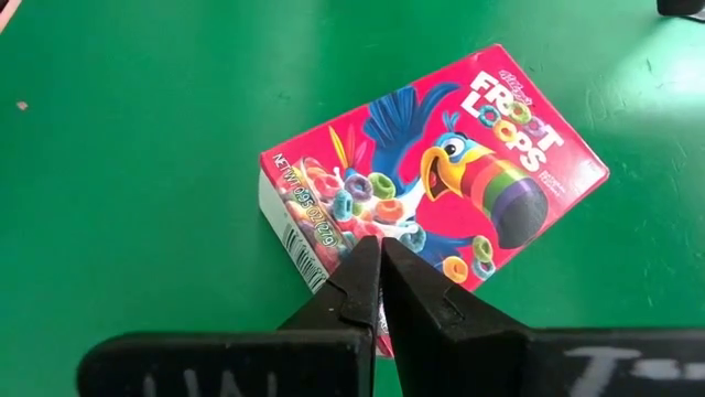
Comparing how far pixel <91, 329> and pixel <507, 32> are from the camera, the nearer is pixel <91, 329>.
Pixel <685, 220> lies at roughly 0.161 m from the camera.
Compared with pixel <162, 319>, pixel <539, 313> is farther from the lens by 0.029 m.
The actual distance between pixel <91, 329> and pixel <539, 313> is close to 0.143 m.
Along the camera's viewing axis, pixel <607, 29> is 0.192 m out.
Pixel <437, 260> and pixel <507, 32> are 0.129 m apart.
Pixel <437, 260> is at a depth of 0.106 m.
